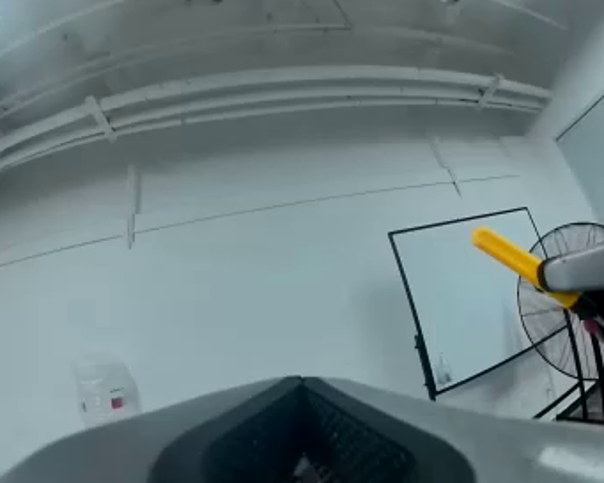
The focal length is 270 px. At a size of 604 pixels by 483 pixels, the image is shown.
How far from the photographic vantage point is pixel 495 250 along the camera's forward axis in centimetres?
17.3

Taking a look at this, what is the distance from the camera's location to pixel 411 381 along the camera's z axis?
136.8 cm

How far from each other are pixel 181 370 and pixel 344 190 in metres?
1.501

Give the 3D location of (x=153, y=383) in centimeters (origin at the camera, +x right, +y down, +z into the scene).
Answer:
(-84.6, 81.0, 129.7)

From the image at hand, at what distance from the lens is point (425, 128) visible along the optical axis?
2.007 m

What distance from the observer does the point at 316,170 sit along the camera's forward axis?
5.932 ft

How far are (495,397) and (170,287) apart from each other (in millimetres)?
2117

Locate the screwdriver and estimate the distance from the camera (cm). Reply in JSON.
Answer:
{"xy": [507, 255], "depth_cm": 16.8}

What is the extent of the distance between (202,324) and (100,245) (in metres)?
0.931

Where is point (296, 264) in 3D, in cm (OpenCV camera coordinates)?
(-3.1, 13.7, 157.3)

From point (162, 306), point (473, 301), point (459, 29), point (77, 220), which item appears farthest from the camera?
point (459, 29)

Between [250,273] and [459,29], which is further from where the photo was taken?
[459,29]

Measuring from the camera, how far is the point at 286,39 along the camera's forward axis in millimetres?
1810

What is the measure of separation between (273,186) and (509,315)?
1.620m

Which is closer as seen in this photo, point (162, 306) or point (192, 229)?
point (162, 306)

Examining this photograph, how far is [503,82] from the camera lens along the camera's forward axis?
1.536m

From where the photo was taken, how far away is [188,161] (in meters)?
1.801

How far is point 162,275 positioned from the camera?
1512 millimetres
